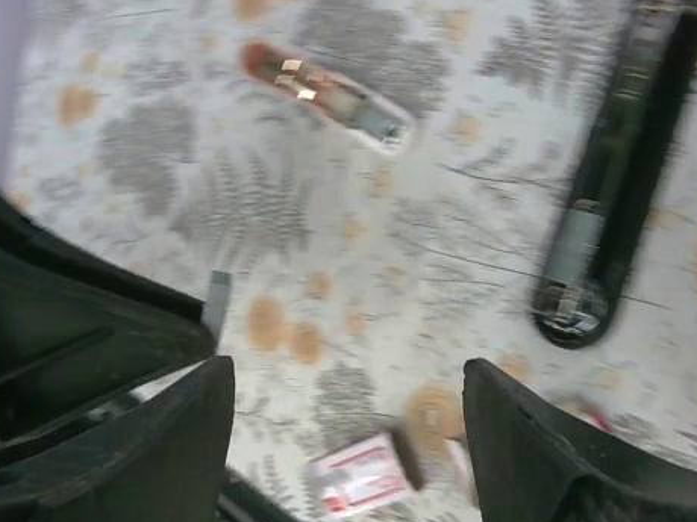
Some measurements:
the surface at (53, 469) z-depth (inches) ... 3
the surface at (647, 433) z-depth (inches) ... 10
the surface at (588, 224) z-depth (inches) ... 10
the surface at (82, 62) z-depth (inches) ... 23
